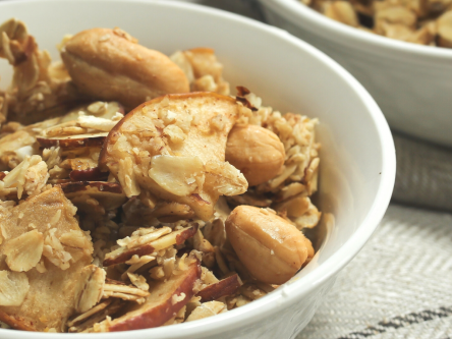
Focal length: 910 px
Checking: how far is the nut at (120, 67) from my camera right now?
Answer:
15.1 cm, roughly.
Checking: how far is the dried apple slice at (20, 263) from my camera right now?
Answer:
12.8 cm, roughly.
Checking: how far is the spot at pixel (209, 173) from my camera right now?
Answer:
13.4 cm, roughly.
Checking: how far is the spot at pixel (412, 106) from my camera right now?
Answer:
19.5 cm, roughly.
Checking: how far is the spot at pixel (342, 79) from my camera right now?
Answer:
16.1 cm, roughly.
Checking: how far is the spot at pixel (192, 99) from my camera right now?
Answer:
14.4 cm, roughly.
